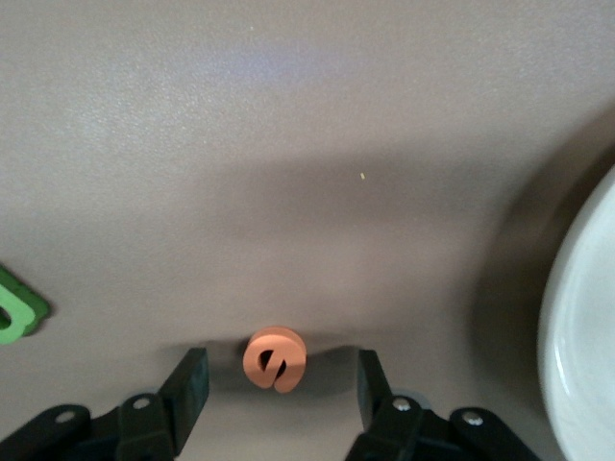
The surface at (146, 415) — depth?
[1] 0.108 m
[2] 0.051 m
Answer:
1
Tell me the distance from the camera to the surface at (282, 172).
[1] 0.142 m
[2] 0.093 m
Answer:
1
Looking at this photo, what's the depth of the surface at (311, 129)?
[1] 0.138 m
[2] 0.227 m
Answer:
1
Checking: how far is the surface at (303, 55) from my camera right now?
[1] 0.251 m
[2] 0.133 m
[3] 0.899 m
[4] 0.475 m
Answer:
2
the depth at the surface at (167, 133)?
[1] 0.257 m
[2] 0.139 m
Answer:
2
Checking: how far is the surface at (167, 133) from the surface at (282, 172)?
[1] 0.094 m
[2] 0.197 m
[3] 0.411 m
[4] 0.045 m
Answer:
4
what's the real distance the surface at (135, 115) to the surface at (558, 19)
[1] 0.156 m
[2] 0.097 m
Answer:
1
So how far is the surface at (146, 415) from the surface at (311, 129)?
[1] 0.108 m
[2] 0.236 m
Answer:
1
